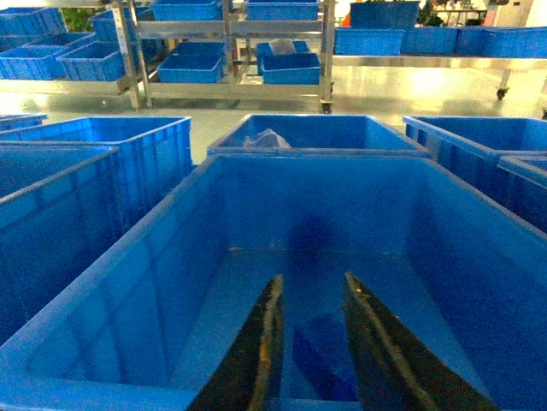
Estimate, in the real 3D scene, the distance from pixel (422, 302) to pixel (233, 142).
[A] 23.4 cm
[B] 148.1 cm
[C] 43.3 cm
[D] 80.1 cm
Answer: C
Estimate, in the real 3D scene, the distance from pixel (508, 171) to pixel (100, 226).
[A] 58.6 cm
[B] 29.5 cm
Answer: A
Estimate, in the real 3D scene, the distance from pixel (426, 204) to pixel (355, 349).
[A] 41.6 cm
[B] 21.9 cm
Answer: A
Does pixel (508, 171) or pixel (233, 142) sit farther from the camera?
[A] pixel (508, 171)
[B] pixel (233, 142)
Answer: B
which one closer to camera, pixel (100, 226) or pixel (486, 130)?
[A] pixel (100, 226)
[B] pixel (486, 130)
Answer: A
